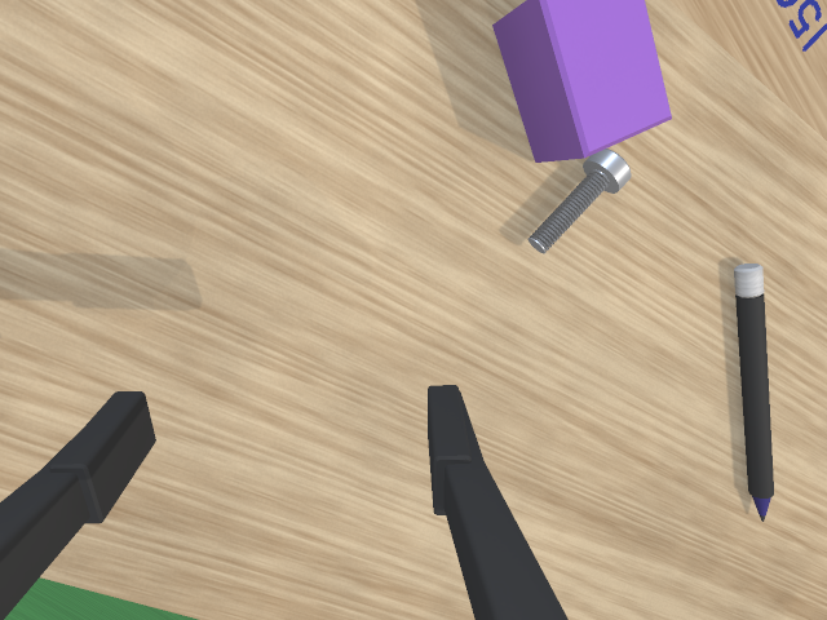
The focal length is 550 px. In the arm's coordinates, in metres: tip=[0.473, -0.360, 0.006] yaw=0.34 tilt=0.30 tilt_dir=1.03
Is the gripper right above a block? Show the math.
Block: pixel (582, 74)
Where the gripper would land: (283, 344)
Gap right in the picture: about 0.084 m
Gap up in the picture: about 0.079 m
Picture right, in the arm's axes = (cos(yaw), sin(yaw)) = (cos(0.34), sin(0.34)) = (0.943, 0.333)
Picture up, in the arm's axes = (-sin(yaw), cos(yaw)) = (-0.333, 0.943)
Move = gap right * picture right + gap up * picture up = 0.084 * (0.943, 0.333) + 0.079 * (-0.333, 0.943) = (0.053, 0.102) m
Goal = tip + move = (0.473, -0.360) + (0.053, 0.102) = (0.526, -0.258) m
Distance to move = sqrt(0.053^2 + 0.102^2) = 0.115 m
Lined up (within 0.02 m)? 0.115 >= 0.02, so no
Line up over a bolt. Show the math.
Bolt: pixel (596, 181)
Where the gripper would land: (283, 344)
Gap right in the picture: about 0.104 m
Gap up in the picture: about 0.051 m
Picture right, in the arm's axes = (cos(yaw), sin(yaw)) = (cos(0.34), sin(0.34)) = (0.943, 0.333)
Picture up, in the arm's axes = (-sin(yaw), cos(yaw)) = (-0.333, 0.943)
Move = gap right * picture right + gap up * picture up = 0.104 * (0.943, 0.333) + 0.051 * (-0.333, 0.943) = (0.081, 0.083) m
Goal = tip + move = (0.473, -0.360) + (0.081, 0.083) = (0.554, -0.277) m
Distance to move = sqrt(0.081^2 + 0.083^2) = 0.116 m
Lined up before moving (within 0.02 m)? 0.116 >= 0.02, so no
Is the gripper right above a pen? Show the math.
Pen: pixel (755, 382)
Where the gripper would land: (283, 344)
Gap right in the picture: about 0.184 m
Gap up in the picture: about -0.029 m
Picture right, in the arm's axes = (cos(yaw), sin(yaw)) = (cos(0.34), sin(0.34)) = (0.943, 0.333)
Picture up, in the arm's axes = (-sin(yaw), cos(yaw)) = (-0.333, 0.943)
Move = gap right * picture right + gap up * picture up = 0.184 * (0.943, 0.333) + (-0.029) * (-0.333, 0.943) = (0.183, 0.034) m
Goal = tip + move = (0.473, -0.360) + (0.183, 0.034) = (0.656, -0.326) m
Distance to move = sqrt(0.183^2 + 0.034^2) = 0.186 m
Lined up (within 0.02 m)? 0.186 >= 0.02, so no
